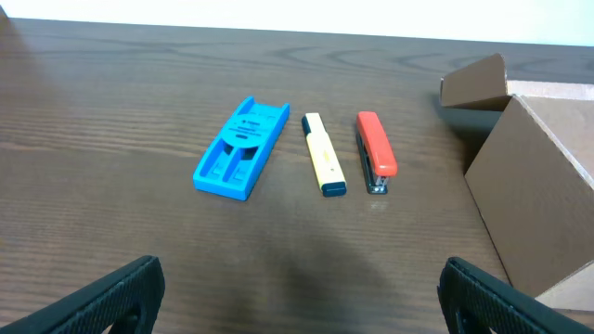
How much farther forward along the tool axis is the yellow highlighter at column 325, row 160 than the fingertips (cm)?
20.6 cm
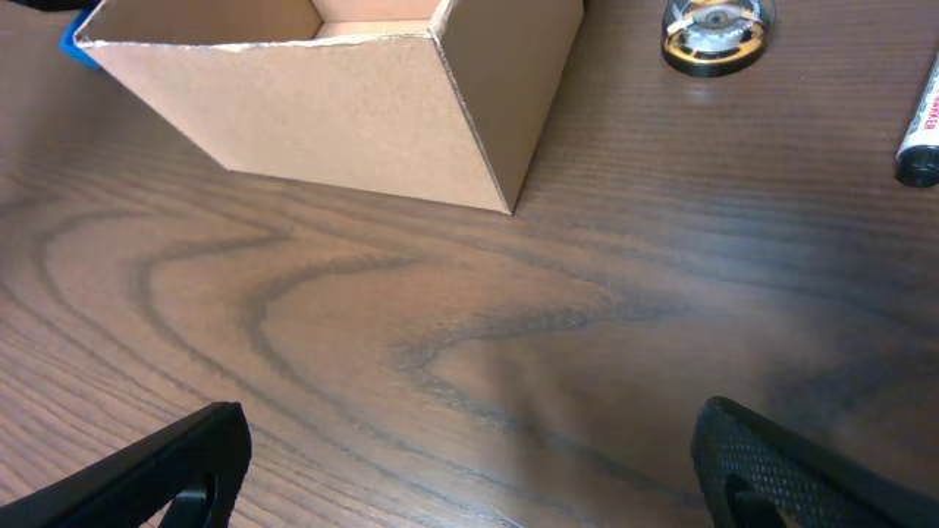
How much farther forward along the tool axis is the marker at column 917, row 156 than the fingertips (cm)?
9.6 cm
